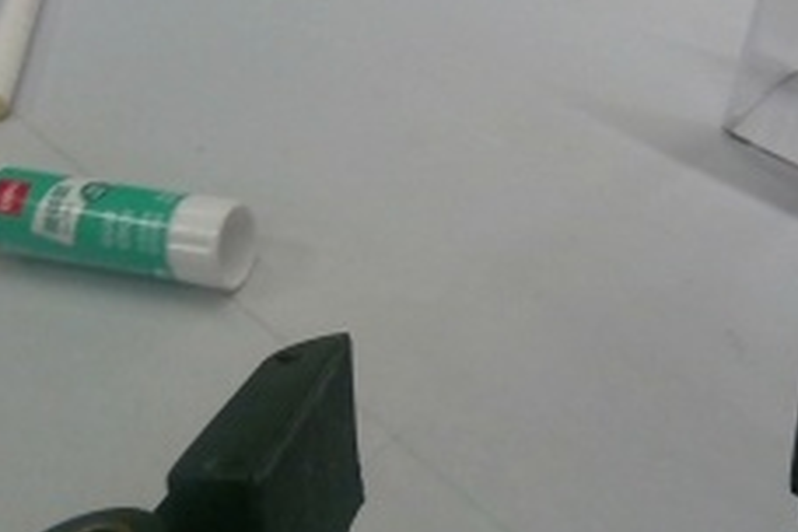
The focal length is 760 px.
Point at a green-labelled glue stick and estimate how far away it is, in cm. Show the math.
Pixel: (78, 225)
Edge pixels: (71, 263), (84, 180)
Apparent size = sqrt((84 - 71)^2 + (263 - 180)^2) = 84 px
True size ≈ 2.3 cm
Depth = focal length * true size / apparent size = 760 * 2.3 / 84 = 20.8 cm
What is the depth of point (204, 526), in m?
0.068
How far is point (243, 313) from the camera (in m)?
0.216
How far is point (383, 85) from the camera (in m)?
0.288
